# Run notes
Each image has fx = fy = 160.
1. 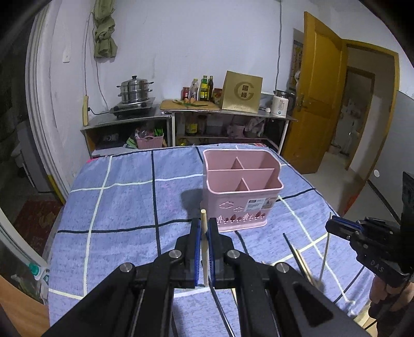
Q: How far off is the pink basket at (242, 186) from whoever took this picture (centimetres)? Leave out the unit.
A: 30.0
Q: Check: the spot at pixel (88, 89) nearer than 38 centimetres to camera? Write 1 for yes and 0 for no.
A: 0
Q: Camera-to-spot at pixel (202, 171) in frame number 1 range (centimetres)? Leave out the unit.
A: 48.3
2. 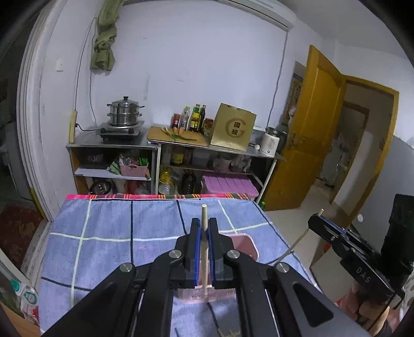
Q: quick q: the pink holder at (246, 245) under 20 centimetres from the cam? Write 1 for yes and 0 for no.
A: 0
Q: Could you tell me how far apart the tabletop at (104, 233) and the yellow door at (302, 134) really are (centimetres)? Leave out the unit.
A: 172.0
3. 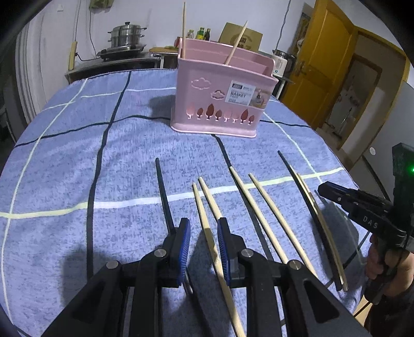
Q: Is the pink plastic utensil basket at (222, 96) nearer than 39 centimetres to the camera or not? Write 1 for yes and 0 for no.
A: 1
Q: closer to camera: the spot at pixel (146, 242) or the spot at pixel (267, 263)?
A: spot at pixel (267, 263)
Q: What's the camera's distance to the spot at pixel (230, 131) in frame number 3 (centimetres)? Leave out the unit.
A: 24.2
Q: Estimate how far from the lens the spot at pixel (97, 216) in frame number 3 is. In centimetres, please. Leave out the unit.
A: 12.3
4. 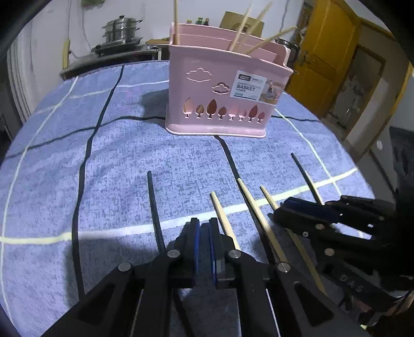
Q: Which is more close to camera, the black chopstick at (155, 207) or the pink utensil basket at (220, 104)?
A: black chopstick
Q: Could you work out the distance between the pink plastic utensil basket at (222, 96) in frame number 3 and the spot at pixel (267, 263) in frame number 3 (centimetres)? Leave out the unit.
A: 20.4
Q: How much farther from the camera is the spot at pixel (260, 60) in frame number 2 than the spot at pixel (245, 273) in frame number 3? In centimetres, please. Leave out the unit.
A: 114.7
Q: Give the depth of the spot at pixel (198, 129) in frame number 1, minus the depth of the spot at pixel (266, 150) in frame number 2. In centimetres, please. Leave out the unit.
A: 21.9
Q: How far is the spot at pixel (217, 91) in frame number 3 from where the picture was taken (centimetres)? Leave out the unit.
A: 18.9
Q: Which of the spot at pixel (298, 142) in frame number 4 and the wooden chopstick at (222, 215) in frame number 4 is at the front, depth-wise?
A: wooden chopstick at (222, 215) in frame number 4
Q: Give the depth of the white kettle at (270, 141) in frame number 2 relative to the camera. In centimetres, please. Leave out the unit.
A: 123.2
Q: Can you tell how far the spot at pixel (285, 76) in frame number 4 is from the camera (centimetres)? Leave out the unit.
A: 14.0
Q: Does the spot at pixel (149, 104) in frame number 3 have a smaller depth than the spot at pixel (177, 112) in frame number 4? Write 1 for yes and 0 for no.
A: 0
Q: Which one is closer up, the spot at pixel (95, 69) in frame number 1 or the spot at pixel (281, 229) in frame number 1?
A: spot at pixel (281, 229) in frame number 1
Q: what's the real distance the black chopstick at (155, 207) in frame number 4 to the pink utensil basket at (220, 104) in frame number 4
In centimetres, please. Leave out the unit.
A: 13.4
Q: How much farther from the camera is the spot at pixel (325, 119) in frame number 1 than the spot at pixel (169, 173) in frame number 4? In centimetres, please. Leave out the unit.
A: 121.5
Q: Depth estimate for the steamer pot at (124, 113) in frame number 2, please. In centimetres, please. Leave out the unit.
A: 99.3
